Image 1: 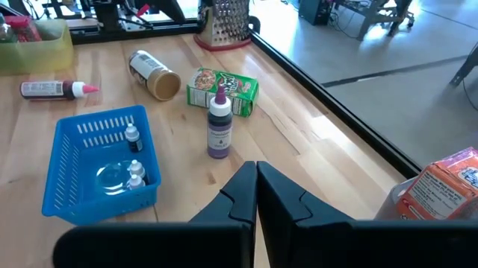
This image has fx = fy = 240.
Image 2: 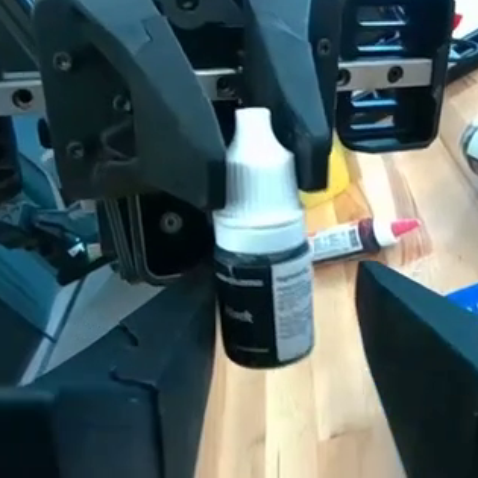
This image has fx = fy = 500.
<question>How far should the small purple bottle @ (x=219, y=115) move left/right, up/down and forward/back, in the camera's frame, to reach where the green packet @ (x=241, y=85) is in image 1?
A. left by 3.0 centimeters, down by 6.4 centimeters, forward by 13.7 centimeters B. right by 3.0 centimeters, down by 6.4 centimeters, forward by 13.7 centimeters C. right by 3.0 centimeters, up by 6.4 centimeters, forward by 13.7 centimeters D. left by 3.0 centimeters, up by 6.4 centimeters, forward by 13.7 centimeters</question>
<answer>C</answer>
